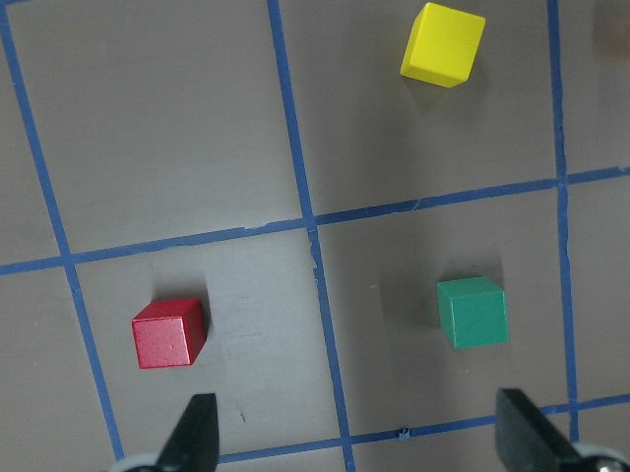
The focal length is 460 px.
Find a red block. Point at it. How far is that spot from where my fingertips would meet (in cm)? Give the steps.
Where the fingertips would meet: at (353, 401), depth ≈ 16.0 cm
Red block: at (169, 329), depth ≈ 40.7 cm
Ahead = object depth - fingertip depth = 40.7 - 16.0 = 24.7 cm
Right of the fingertips ≈ -14.4 cm
Down from the fingertips ≈ 2.5 cm
Total distance = sqrt(ahead^2 + right^2 + down^2) = sqrt(24.7^2 + (-14.4)^2 + 2.5^2) = 28.7 cm
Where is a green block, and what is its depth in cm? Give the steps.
Pixel: (471, 304)
Opposite edges: (468, 278), (477, 345)
Size in pixels = sqrt((477 - 468)^2 + (345 - 278)^2) = 68 px
True size ≈ 6.3 cm
Depth = focal length * true size / size in pixels = 460 * 6.3 / 68 = 42.6 cm
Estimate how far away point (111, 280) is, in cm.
44.9
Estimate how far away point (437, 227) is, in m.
0.439
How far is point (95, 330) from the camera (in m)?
0.459
